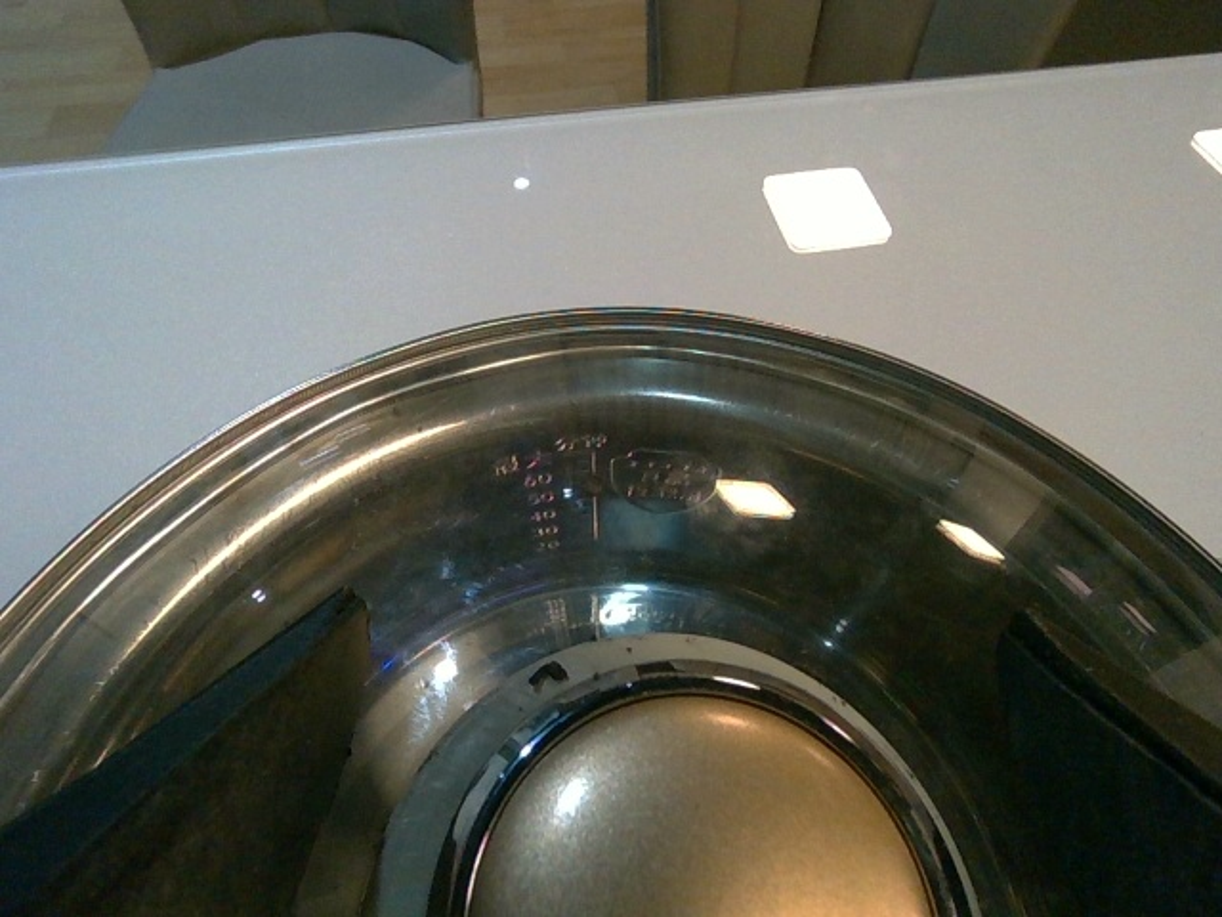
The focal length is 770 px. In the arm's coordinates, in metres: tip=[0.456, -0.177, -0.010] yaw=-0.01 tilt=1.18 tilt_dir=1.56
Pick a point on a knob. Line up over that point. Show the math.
Knob: pixel (707, 805)
Spot straight below the gripper: (613, 879)
Gap right in the image ≈ 0.000 m
Gap up in the image ≈ -0.025 m, ignoring height (the point only appears above the landing spot because of the viewpoint)
Image right, in the arm's axes = (cos(yaw), sin(yaw)) = (cos(-0.01), sin(-0.01)) = (1.000, -0.010)
Image up, in the arm's axes = (-sin(yaw), cos(yaw)) = (0.010, 1.000)
Move = gap right × image right + gap up × image up = 0.000 × (1.000, -0.010) + (-0.025) × (0.010, 1.000) = (0.000, -0.025) m
Goal = tip + move = (0.456, -0.177) + (0.000, -0.025) = (0.456, -0.202) m
Length of the move = √(0.000² + (-0.025)²) = 0.025 m
Lined up before moving (within 0.02 m)? 0.025 ≥ 0.02, so no
